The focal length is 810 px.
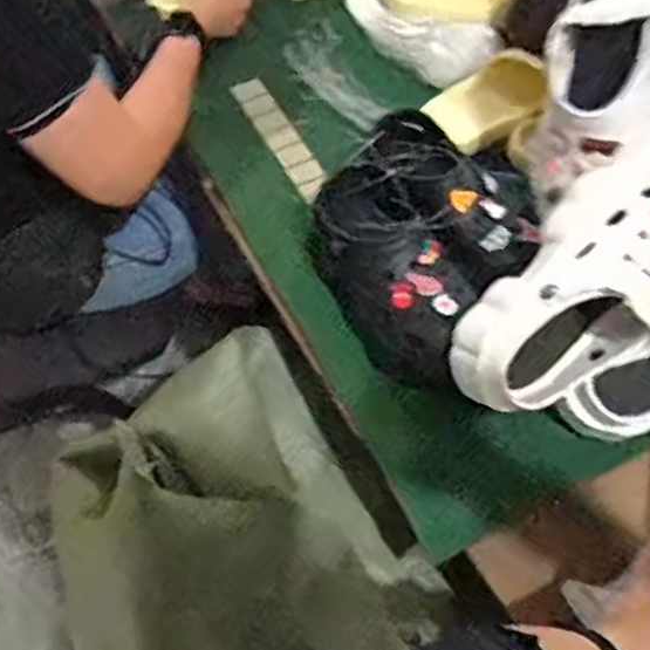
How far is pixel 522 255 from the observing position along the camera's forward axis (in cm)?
78.0

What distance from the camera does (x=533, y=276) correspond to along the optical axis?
2.331ft

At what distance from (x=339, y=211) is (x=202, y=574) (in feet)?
1.22

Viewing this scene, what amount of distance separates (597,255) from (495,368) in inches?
4.82

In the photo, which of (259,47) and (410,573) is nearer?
(410,573)

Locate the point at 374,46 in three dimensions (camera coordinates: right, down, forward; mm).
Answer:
(58, -336, 1006)

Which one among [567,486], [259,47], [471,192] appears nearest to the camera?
[567,486]

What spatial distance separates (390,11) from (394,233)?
36.7 cm

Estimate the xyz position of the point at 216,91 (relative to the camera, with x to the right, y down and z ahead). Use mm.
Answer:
(-126, -267, 937)

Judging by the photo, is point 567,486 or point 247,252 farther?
point 247,252

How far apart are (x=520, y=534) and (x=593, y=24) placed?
0.46 m

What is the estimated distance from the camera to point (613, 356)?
2.325 feet

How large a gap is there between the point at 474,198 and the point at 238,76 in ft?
1.15

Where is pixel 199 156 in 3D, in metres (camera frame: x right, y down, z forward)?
(-0.140, -0.187, 0.900)

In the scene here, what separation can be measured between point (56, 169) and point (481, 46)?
20.08 inches

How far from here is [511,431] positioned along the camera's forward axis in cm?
74.8

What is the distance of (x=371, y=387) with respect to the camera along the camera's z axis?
0.79 m

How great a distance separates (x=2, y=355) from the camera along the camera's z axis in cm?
106.0

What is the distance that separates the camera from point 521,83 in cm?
94.0

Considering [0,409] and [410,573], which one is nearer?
[410,573]

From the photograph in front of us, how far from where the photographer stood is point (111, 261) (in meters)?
1.06

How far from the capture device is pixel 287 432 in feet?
2.81

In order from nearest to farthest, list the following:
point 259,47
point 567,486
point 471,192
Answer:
point 567,486 < point 471,192 < point 259,47
